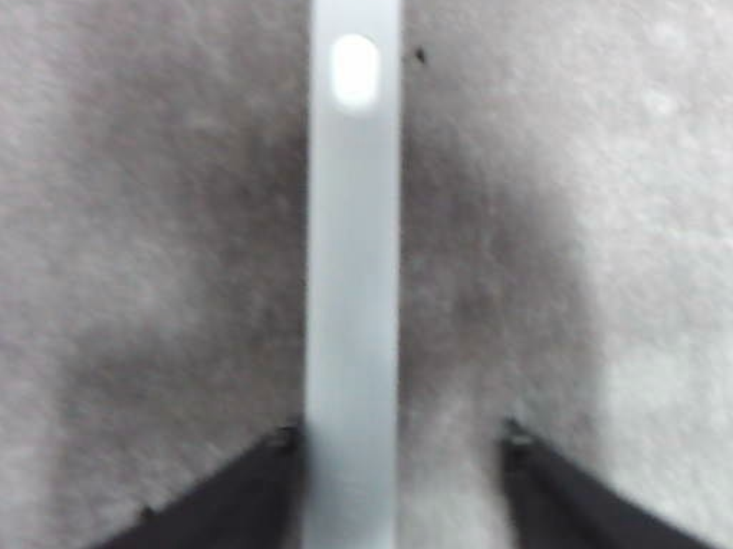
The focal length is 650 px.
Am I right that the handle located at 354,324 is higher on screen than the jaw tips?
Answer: Yes.
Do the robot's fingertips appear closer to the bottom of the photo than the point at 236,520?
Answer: No.
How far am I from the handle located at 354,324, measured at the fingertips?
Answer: I estimate 3 centimeters.
